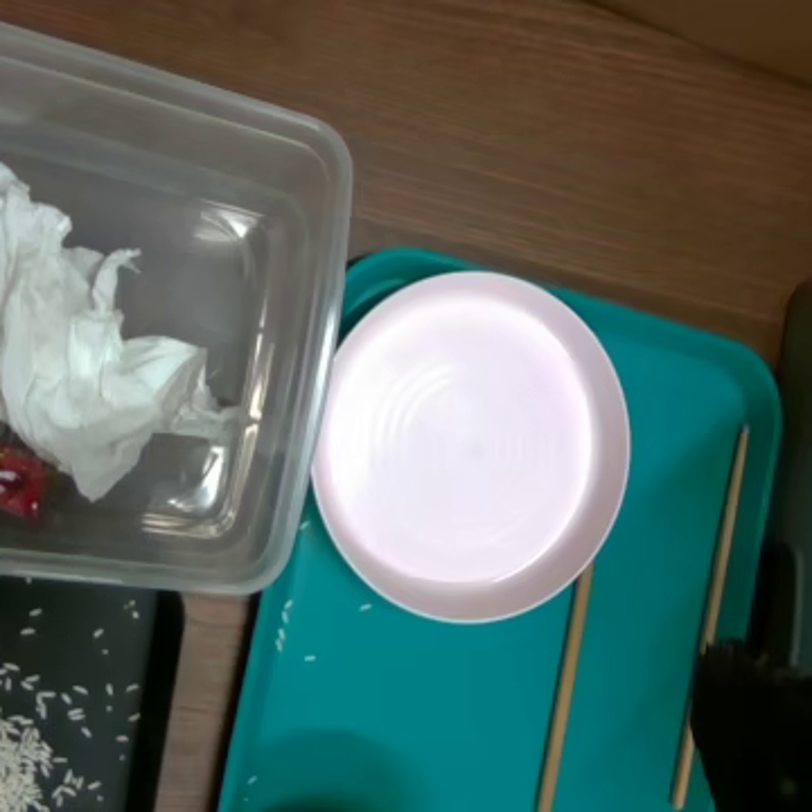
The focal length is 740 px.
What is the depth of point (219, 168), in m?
0.356
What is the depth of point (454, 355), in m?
0.403
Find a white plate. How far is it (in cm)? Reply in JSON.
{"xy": [472, 452], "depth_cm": 40.8}
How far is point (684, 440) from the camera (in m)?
0.450
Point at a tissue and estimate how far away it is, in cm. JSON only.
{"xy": [25, 352], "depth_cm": 30.0}
